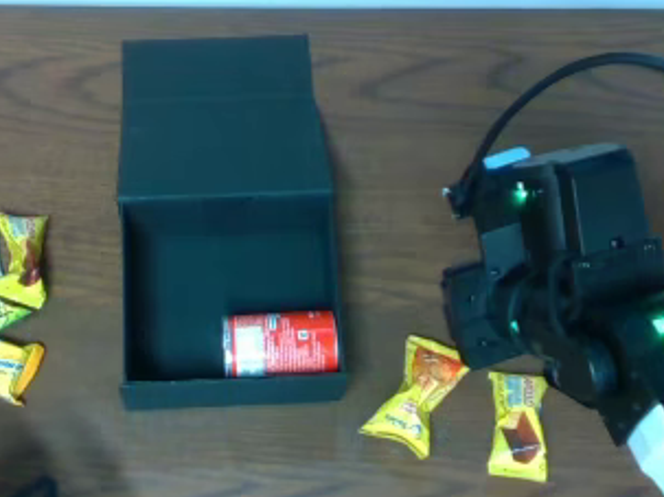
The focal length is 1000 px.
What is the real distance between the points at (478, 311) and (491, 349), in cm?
2.7
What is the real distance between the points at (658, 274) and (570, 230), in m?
0.052
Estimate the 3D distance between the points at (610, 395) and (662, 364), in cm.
3.2
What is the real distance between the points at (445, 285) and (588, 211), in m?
0.142
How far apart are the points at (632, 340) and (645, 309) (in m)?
0.021
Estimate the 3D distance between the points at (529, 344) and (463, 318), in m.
0.053
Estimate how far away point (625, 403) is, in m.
0.489
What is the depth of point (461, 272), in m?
0.667
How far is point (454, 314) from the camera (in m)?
0.651
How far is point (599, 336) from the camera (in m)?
0.497
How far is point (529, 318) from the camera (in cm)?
59.4
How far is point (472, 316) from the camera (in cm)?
65.3
